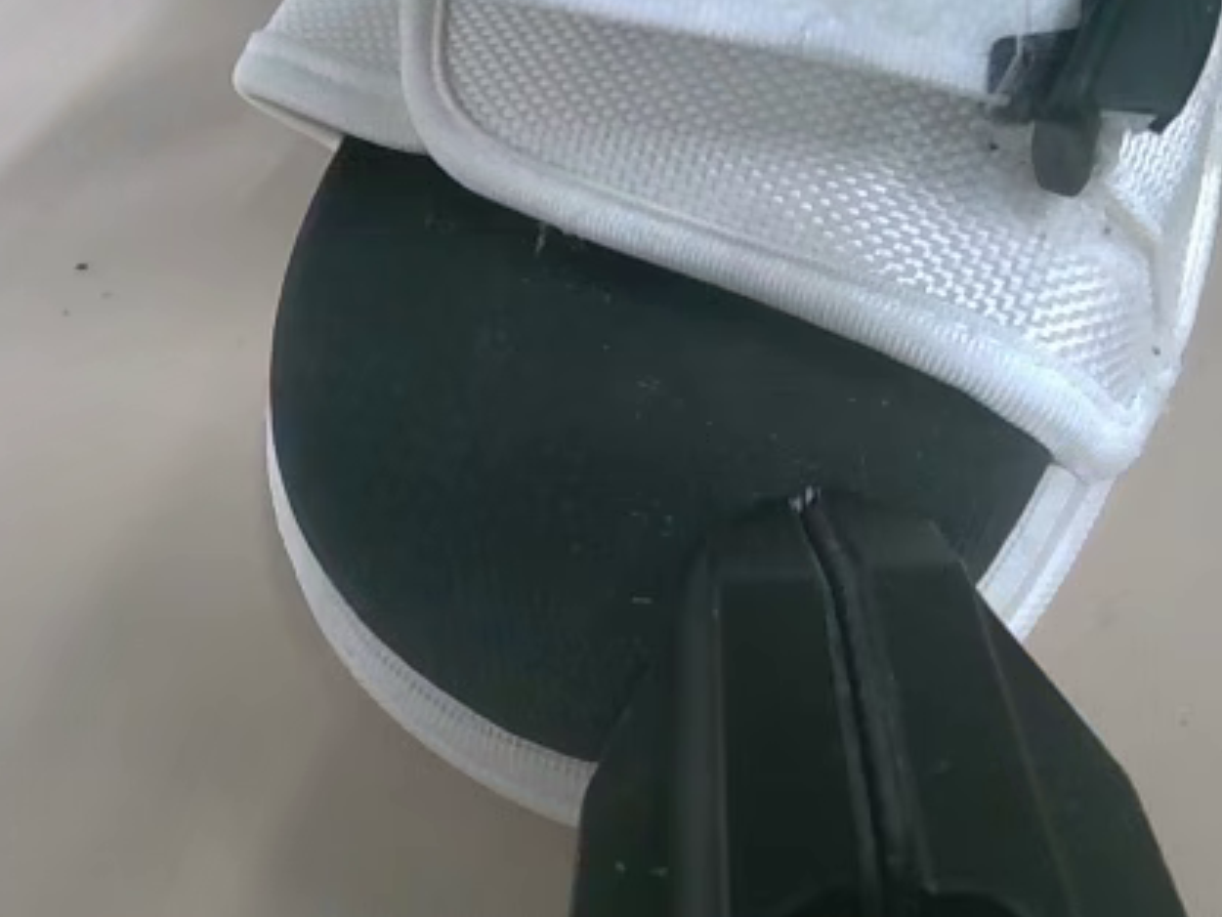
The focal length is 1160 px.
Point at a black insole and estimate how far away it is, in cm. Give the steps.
Location: (520, 417)
Opposite edges: (509, 731), (701, 284)
Size in the image = sqrt((701 - 509)^2 + (731 - 284)^2) = 486 px
True size ≈ 4.2 cm
Distance from the camera = focal length * true size / size in the image = 1160 * 4.2 / 486 = 10.0 cm
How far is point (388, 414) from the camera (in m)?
0.105
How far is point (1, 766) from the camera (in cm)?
12.1
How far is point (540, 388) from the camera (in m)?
0.101
